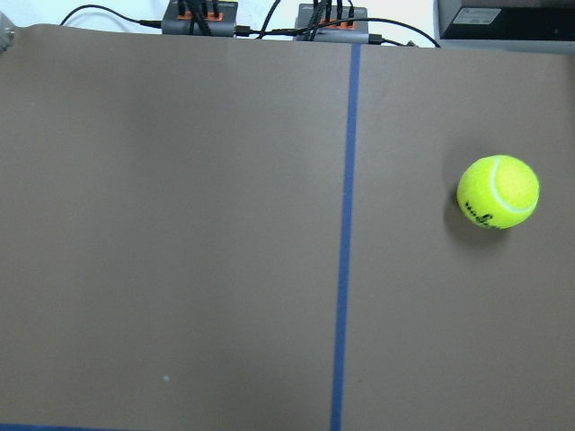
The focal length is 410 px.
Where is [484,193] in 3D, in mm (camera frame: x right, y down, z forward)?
(176, -18, 369)

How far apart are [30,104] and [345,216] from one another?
34.9 cm

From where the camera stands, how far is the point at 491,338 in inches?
15.69

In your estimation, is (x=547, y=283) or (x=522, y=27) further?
(x=522, y=27)

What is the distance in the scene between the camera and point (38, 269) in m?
0.402

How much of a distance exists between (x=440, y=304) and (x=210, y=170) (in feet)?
0.869

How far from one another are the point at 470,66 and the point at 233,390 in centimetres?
41.4

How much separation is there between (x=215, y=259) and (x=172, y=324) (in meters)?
0.072

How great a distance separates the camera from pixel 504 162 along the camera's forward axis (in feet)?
1.227

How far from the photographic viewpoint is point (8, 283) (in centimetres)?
39.9

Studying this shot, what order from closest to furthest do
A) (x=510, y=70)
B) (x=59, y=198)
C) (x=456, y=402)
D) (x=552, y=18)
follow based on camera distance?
1. (x=456, y=402)
2. (x=59, y=198)
3. (x=510, y=70)
4. (x=552, y=18)

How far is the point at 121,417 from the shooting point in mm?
379

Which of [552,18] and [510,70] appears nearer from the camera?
[510,70]

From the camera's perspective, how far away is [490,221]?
378 mm

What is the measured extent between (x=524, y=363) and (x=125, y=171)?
43.4 centimetres

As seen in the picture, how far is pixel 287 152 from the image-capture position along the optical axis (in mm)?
429

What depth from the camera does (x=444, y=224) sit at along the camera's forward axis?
419 millimetres

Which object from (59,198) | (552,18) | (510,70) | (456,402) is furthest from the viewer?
(552,18)

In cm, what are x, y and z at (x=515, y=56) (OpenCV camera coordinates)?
(25.0, -17.3, 45.3)

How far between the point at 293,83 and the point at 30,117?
0.277 m

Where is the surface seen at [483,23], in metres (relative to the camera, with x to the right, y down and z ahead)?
(0.253, -0.246, 0.534)

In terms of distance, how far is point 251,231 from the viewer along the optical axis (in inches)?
16.27

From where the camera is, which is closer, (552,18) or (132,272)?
(132,272)
